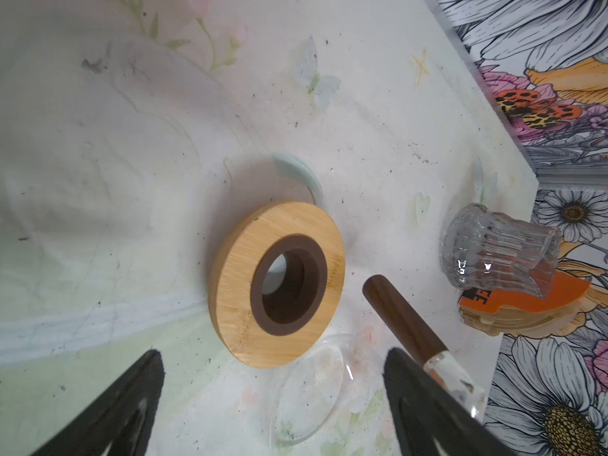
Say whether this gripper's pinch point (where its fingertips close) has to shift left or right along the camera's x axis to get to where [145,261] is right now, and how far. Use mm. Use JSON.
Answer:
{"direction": "left", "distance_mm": 72}

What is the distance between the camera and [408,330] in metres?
0.18

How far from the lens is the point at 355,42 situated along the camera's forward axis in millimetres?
203

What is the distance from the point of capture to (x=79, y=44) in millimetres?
96

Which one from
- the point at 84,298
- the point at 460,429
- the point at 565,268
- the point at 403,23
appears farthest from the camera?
the point at 565,268

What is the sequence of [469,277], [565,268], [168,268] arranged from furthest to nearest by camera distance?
1. [565,268]
2. [469,277]
3. [168,268]

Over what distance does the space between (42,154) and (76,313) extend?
69mm

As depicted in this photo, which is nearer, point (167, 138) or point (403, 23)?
point (167, 138)

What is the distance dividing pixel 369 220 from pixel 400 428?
0.17m

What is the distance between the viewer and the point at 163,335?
13.9 centimetres

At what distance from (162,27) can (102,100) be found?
0.148 feet

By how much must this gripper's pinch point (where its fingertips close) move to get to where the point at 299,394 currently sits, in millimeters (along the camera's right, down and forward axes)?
(6, 84, 128)

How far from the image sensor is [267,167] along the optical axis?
16.7cm

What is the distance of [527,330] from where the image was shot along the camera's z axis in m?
0.43

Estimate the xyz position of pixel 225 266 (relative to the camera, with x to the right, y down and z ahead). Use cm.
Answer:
(-4.1, 1.9, 13.0)

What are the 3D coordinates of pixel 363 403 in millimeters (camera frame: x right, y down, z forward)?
(62, 178, 294)

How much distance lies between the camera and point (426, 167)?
30.6 cm

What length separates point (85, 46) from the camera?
0.10 m

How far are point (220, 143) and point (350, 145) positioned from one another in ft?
0.38

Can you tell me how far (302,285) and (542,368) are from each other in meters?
0.77

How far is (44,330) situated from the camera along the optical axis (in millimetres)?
104

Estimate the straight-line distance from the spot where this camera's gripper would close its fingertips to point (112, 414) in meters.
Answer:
0.05

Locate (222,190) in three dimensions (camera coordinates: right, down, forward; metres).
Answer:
(-0.050, -0.021, 0.149)

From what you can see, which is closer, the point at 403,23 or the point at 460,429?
the point at 460,429

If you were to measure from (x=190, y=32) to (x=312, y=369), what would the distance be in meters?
0.24

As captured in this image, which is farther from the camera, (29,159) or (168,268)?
(168,268)

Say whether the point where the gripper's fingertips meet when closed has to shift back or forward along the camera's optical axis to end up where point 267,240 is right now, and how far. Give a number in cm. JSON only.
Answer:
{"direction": "forward", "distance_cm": 5.0}
